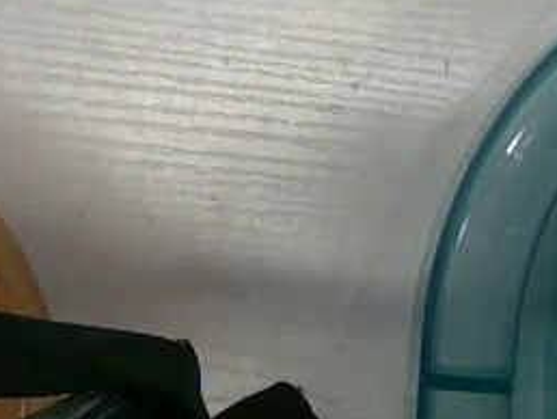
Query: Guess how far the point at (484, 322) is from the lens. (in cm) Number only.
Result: 14.4
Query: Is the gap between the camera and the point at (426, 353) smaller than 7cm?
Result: no
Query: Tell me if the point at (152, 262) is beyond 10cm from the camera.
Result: yes
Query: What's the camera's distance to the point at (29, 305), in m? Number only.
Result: 0.228
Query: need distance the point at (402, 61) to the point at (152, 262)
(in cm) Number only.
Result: 8.5
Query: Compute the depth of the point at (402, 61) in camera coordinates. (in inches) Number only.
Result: 8.8
